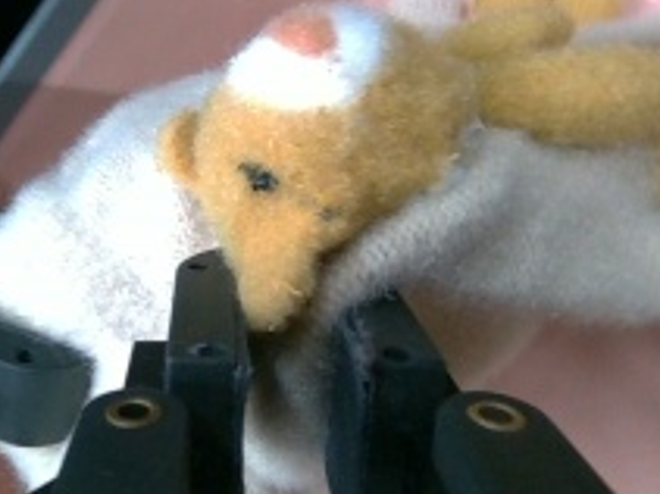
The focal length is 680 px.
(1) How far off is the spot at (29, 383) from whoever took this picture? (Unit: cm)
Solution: 11.2 cm
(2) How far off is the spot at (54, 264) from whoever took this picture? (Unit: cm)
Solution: 10.8 cm
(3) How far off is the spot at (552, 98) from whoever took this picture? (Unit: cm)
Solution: 10.2 cm
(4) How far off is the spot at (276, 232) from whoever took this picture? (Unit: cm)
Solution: 8.2 cm
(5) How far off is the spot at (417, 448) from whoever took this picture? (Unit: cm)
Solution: 7.6 cm
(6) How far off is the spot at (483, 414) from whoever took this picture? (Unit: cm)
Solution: 7.2 cm
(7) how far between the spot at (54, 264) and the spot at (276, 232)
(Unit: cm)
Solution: 4.7 cm
